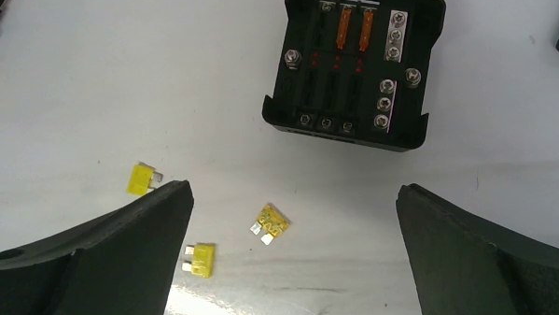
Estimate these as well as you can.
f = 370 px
The side-to-side move that centers the gripper on the yellow fuse at pixel (x=200, y=265) is 57 millimeters to the left.
As far as I can tell, the yellow fuse at pixel (x=200, y=265) is 227 millimeters from the camera.
